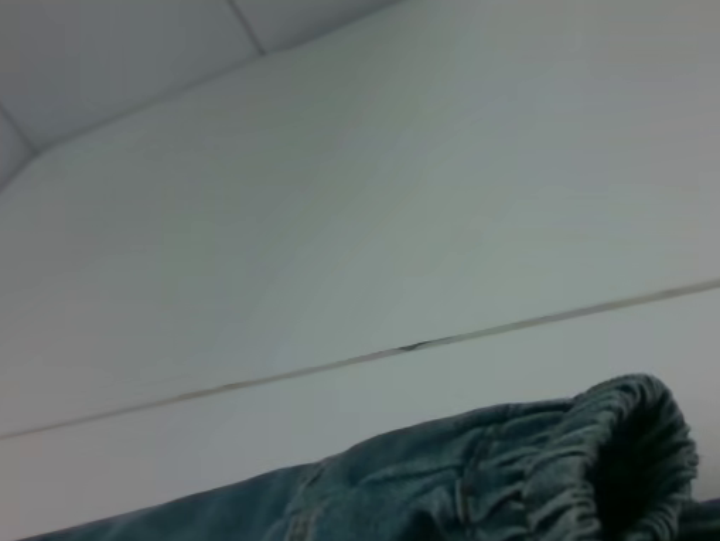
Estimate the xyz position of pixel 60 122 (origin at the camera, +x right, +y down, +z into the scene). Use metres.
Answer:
(-0.385, -0.190, 1.096)

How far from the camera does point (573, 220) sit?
0.432 metres

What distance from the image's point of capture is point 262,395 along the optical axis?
0.441 meters

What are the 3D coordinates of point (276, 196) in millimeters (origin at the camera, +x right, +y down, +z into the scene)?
(-64, -57, 654)

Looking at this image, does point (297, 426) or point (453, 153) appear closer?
point (297, 426)

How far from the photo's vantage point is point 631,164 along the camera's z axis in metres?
0.448

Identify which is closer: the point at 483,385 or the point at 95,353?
the point at 483,385

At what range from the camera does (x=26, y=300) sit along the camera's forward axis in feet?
2.422

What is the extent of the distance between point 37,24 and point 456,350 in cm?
82.1

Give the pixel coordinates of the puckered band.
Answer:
[591,465]

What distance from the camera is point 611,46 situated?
0.577 m

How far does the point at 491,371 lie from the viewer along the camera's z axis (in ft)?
1.215

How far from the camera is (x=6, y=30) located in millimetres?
1025

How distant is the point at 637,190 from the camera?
426mm

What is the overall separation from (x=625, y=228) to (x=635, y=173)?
0.048 meters

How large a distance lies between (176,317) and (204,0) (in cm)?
51.2

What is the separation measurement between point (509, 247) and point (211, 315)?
0.669ft

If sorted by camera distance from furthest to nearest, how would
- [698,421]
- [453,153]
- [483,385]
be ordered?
[453,153], [483,385], [698,421]
